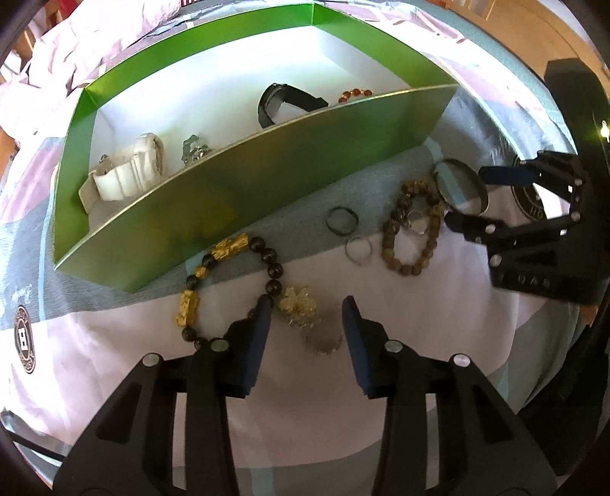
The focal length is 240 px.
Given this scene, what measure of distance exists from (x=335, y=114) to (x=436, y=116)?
0.115 metres

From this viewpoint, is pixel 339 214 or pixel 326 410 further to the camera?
pixel 339 214

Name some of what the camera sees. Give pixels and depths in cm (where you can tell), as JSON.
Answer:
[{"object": "green box", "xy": [244, 179], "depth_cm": 10.4}, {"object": "dark ring", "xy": [342, 220]}, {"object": "black watch", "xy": [280, 98], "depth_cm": 17.4}, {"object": "silver trinket", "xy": [194, 149], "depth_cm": 16.0}, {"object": "silver ring", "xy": [358, 250]}, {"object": "crumpled quilt", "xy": [76, 57]}]

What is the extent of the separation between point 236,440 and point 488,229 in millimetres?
206

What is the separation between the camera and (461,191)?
16.9cm

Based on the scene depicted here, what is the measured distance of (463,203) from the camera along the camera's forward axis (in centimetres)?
16.5

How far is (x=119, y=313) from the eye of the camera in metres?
0.123

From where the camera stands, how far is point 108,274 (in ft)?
0.314

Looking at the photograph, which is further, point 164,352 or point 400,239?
point 400,239

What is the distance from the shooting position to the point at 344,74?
212mm

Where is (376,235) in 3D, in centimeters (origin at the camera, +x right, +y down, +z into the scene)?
(4.7, -0.6, 15.2)

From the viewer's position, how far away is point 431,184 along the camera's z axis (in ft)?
0.553

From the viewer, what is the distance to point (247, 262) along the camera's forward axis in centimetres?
14.2

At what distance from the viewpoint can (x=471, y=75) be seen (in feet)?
0.864

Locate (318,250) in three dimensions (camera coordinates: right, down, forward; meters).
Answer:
(0.008, 0.004, 0.147)

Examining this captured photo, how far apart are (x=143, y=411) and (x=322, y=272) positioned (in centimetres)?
12.0

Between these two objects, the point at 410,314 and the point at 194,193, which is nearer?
the point at 194,193

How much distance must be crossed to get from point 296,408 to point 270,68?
313 millimetres
